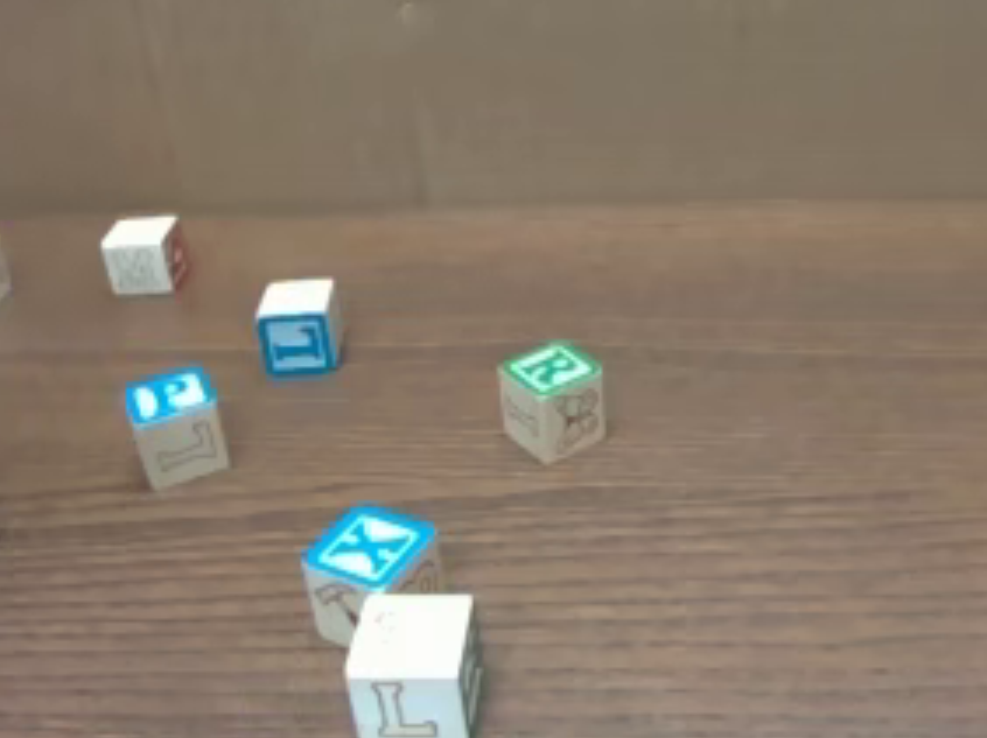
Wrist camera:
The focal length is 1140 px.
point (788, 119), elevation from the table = 4 cm
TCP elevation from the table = 18 cm
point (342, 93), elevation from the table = 7 cm
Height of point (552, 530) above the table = 0 cm
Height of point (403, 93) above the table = 6 cm
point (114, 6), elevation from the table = 12 cm
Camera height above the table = 25 cm
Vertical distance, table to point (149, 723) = 0 cm
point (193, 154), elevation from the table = 3 cm
